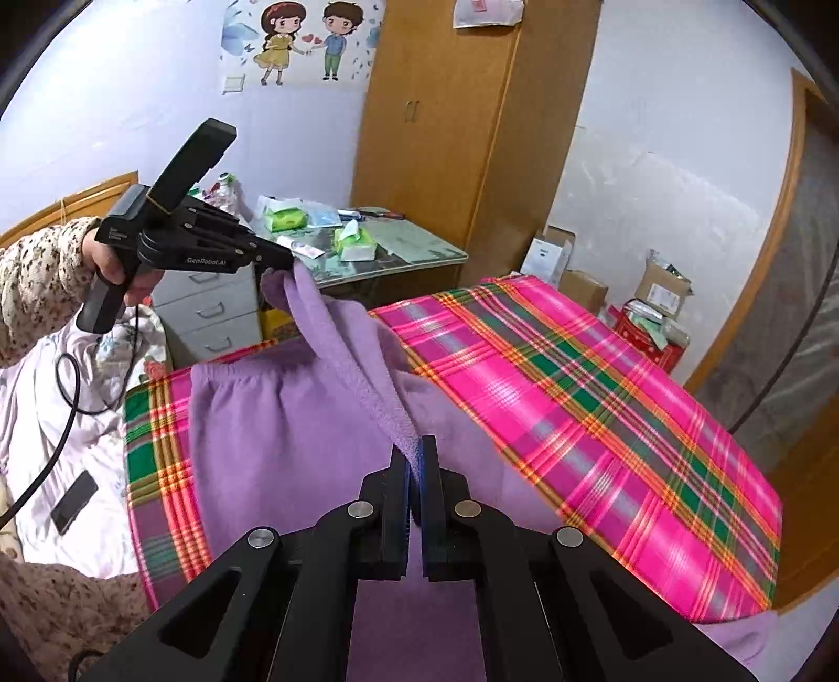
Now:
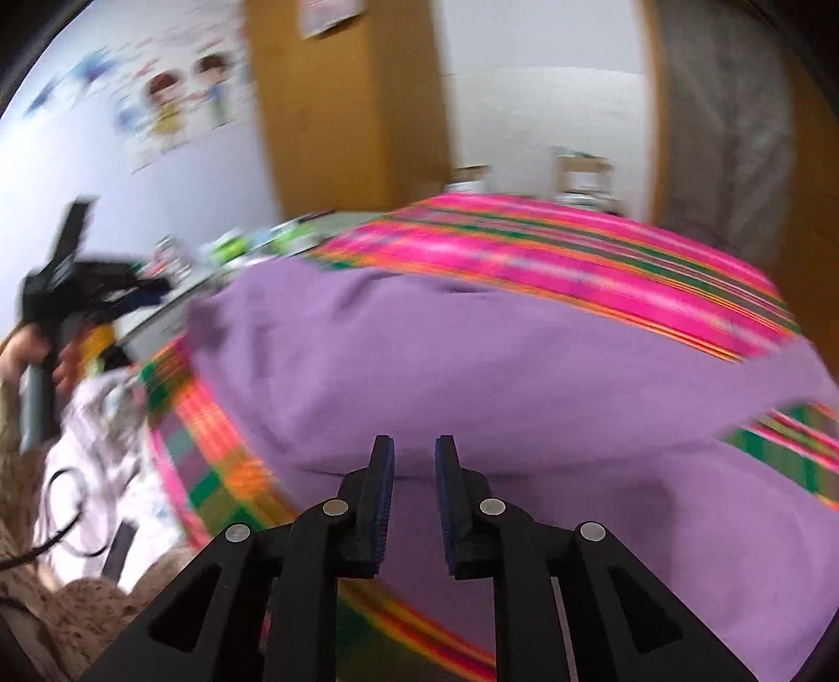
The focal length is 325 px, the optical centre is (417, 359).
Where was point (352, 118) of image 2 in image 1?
[462, 133]
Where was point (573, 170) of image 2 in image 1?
[657, 283]
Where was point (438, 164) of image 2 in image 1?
[531, 214]
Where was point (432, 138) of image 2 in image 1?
[534, 185]
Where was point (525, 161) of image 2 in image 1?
[614, 248]
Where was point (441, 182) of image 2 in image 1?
[527, 234]
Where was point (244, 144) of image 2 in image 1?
[342, 109]
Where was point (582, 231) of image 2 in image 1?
[651, 412]
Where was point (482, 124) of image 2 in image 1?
[587, 191]
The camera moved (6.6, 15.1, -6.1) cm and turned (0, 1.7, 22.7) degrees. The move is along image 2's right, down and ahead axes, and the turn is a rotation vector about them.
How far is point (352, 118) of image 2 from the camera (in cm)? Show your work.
Match in image 1: (462, 133)
Lens distortion: too large to triangulate
Estimated depth: about 97.6 cm
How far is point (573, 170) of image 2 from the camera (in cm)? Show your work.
Match in image 1: (657, 283)
Lens distortion: too large to triangulate
Estimated depth: about 104.1 cm
